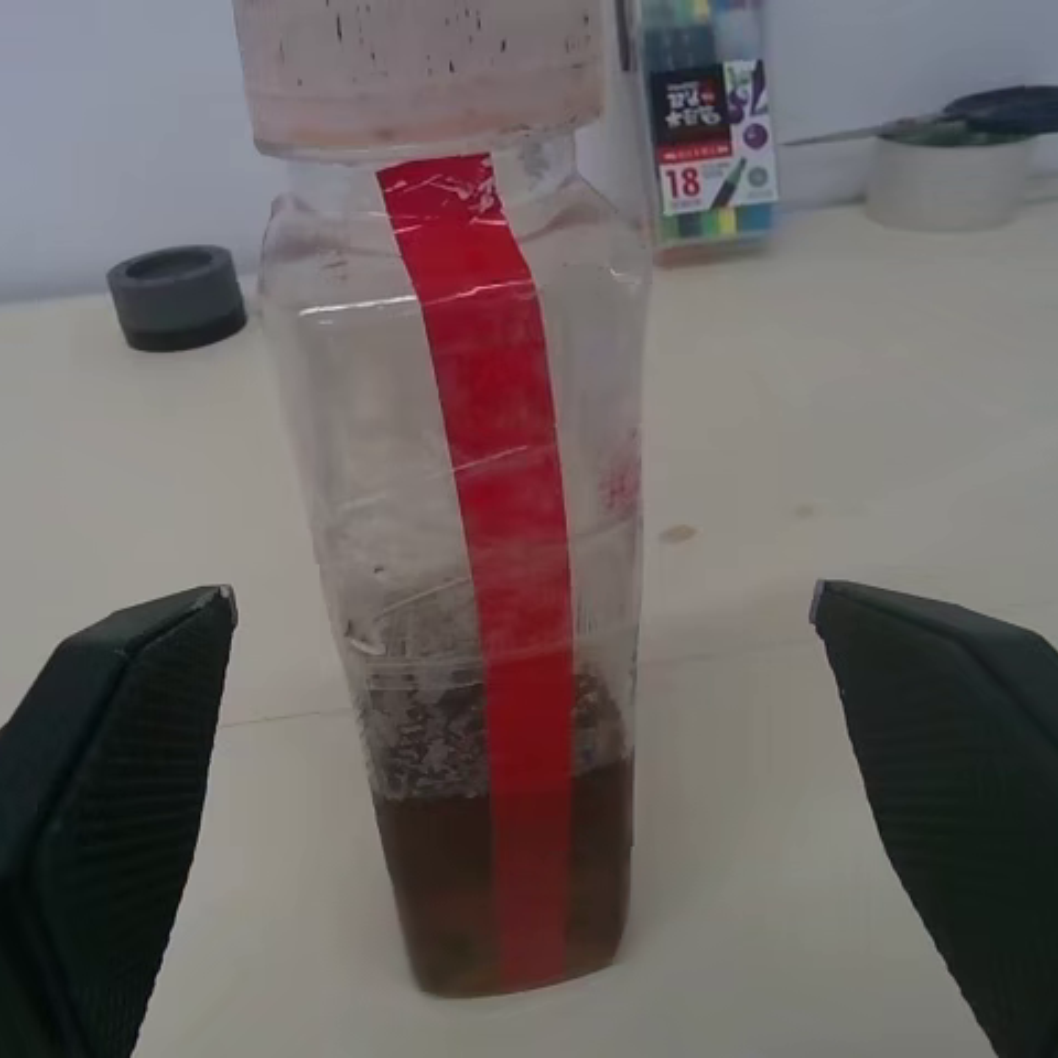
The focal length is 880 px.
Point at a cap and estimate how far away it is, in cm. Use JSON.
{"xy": [179, 298], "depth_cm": 42.8}
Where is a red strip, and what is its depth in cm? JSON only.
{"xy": [468, 270], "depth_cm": 9.6}
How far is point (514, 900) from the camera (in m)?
0.144
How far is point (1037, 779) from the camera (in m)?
0.065
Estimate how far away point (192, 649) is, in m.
0.089
